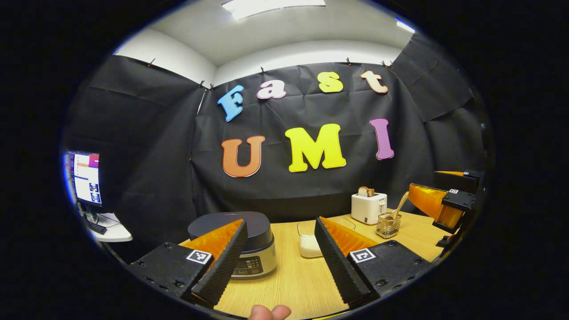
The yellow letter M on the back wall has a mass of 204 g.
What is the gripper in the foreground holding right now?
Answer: Nothing
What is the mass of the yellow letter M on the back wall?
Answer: The yellow letter M has a mass of 204 g.
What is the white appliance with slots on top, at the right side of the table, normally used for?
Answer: It is used for toasting slices of bread.
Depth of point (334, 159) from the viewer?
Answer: 28.6 inches.
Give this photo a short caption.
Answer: Gripper above a wooden table with kitchen items
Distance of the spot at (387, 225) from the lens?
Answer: 13.2 inches.
